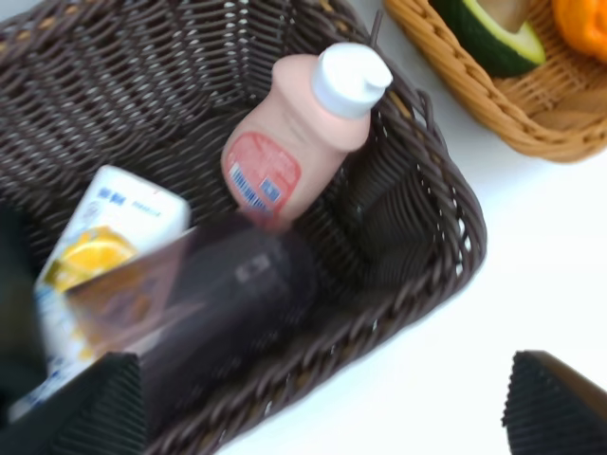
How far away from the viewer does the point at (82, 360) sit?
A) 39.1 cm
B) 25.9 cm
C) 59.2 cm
B
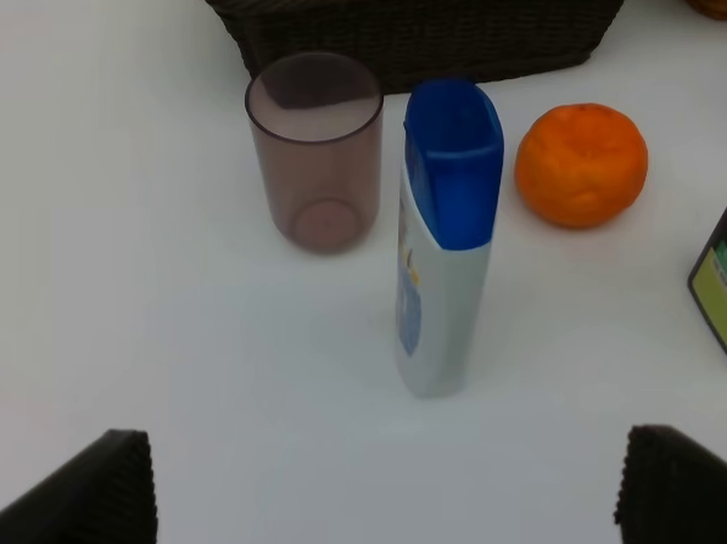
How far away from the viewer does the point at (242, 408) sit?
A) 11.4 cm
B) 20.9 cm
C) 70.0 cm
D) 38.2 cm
D
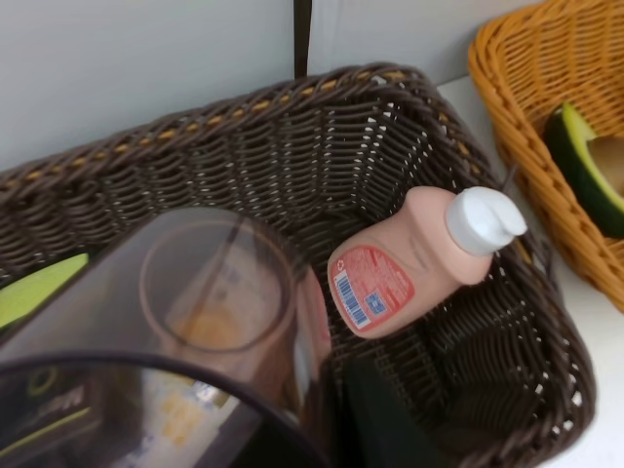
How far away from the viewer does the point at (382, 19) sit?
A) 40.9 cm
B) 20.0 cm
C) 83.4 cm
A
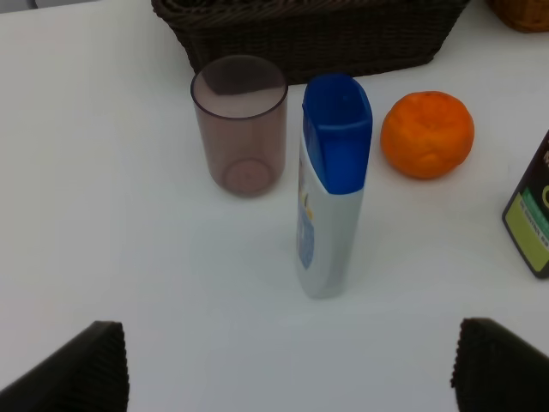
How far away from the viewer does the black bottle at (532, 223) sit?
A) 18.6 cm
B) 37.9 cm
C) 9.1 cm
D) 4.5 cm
B
